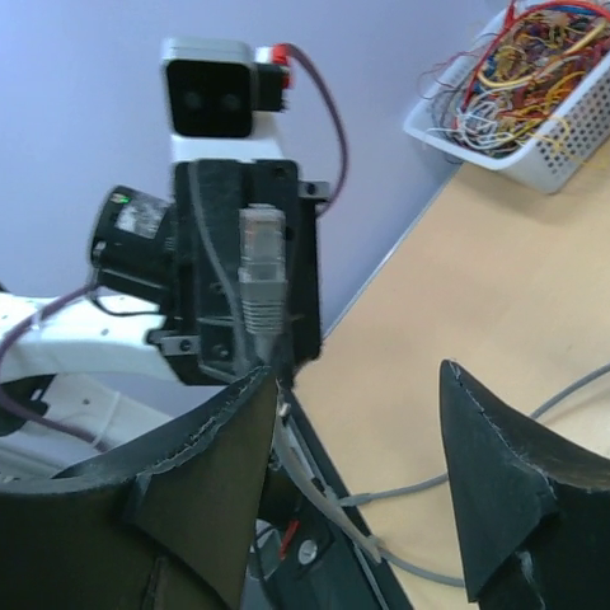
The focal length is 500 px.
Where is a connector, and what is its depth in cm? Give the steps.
Position in the image: (263, 282)
Opposite edges: (241, 284), (286, 282)
Apparent size = √((286 − 241)² + (284 − 282)²) = 45 px
Real size ≈ 1.5 cm
Depth = focal length × real size ÷ apparent size = 500 × 1.5 ÷ 45 = 16.7 cm
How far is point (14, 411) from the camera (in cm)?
45.0
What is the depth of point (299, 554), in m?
0.60
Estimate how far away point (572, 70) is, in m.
0.56
